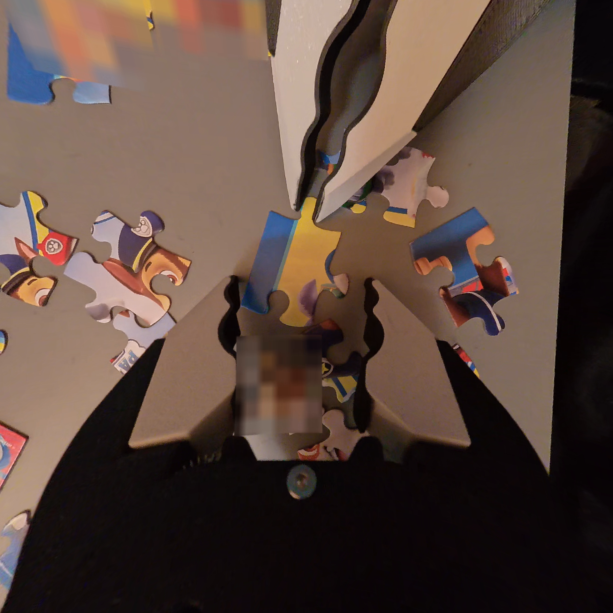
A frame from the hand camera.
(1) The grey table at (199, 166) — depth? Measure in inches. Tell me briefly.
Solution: 5.9 in.
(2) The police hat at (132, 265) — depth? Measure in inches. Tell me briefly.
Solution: Estimated at 5.9 in.
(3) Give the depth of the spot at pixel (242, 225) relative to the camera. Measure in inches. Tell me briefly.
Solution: I'd estimate 6.0 in.
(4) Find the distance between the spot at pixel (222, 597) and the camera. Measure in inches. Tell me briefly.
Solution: It's 1.5 in away.
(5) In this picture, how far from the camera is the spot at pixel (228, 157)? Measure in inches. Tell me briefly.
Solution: 6.0 in.
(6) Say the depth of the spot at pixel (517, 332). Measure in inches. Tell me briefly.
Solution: Roughly 6.1 in.
